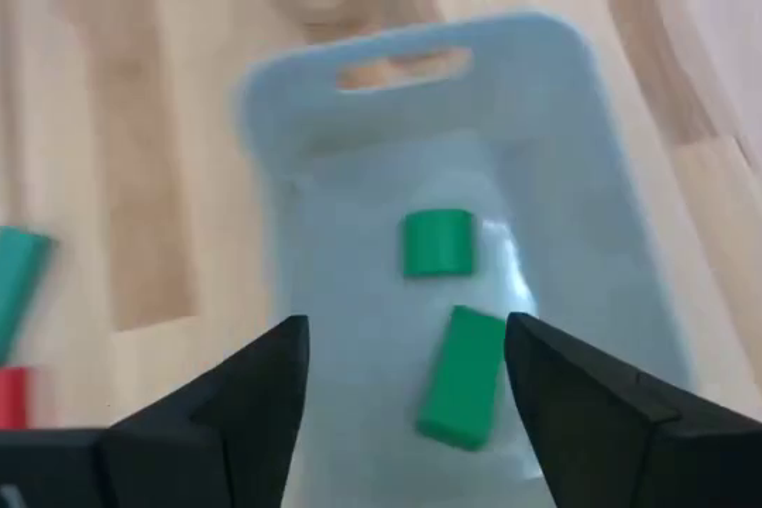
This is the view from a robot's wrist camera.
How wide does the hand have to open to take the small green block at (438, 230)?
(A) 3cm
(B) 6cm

A

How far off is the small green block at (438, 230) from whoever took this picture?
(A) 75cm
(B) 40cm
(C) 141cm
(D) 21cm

D

